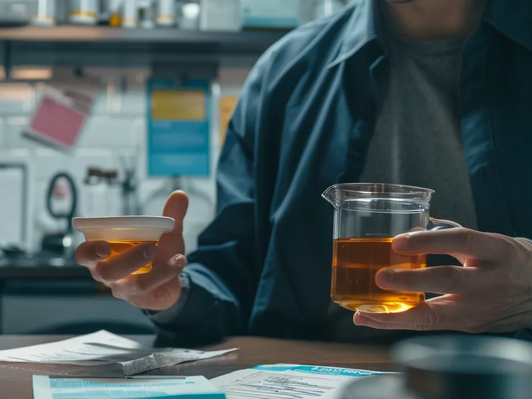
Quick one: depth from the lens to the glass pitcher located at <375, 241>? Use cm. 83.6
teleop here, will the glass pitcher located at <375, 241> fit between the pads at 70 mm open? no
